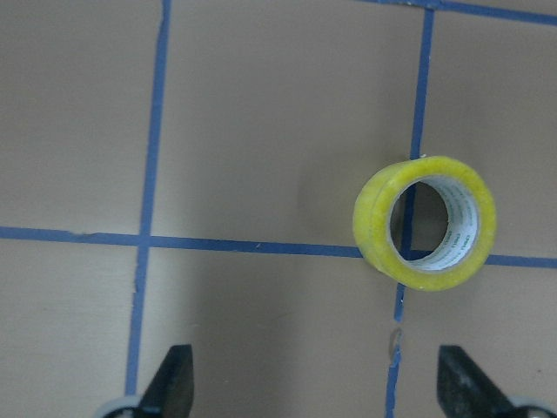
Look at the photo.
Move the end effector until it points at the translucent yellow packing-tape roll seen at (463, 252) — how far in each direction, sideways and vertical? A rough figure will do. 6 in to the right and 0 in up
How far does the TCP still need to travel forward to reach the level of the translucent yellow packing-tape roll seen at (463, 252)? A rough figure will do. ~7 in
